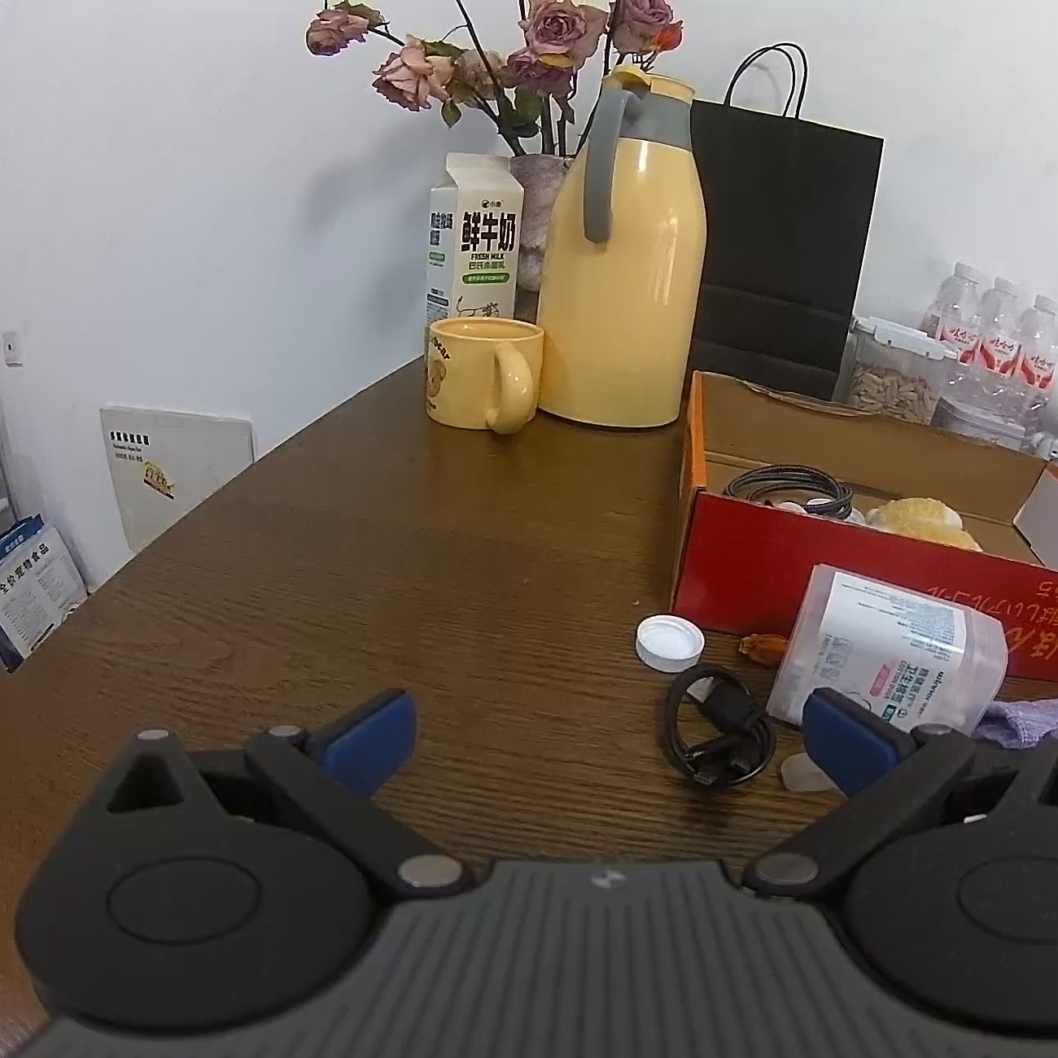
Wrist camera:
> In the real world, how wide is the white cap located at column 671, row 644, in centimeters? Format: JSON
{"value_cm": 3.1}
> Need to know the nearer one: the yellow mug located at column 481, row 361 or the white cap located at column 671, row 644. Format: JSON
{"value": "white cap"}
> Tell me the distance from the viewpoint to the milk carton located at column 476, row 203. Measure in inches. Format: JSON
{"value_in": 19.9}
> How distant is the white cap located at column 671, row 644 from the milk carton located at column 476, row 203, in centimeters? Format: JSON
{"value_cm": 46.4}
